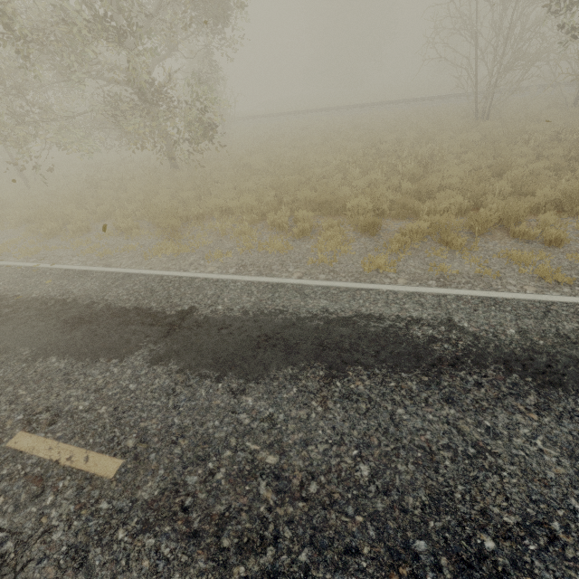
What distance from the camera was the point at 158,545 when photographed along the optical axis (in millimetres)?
2379

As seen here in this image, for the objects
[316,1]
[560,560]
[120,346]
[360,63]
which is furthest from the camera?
[360,63]

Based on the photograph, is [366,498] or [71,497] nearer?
[366,498]

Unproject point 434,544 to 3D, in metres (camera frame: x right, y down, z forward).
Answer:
(1.10, 1.93, 2.20)

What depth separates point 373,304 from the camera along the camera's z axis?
15.3 ft

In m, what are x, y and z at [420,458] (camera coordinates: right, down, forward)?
(1.22, 1.57, 2.70)

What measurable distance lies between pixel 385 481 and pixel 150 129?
39.7 ft

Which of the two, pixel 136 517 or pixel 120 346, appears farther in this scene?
pixel 120 346

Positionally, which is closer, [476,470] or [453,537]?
[453,537]

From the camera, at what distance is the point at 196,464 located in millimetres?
2859

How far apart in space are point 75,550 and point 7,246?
33.8 feet

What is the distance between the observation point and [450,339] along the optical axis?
3.86 metres

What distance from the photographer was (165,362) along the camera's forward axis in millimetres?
4027

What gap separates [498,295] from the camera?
4566 mm

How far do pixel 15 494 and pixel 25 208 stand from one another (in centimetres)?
1308

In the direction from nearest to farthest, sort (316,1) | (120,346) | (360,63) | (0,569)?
(0,569), (120,346), (316,1), (360,63)

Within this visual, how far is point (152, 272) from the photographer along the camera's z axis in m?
6.37

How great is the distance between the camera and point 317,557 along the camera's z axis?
221 centimetres

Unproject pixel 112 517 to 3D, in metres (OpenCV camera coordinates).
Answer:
(-1.57, 2.03, 2.57)

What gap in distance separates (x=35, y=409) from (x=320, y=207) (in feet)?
24.3

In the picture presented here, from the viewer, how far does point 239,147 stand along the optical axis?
17.7m

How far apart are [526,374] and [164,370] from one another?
175 inches
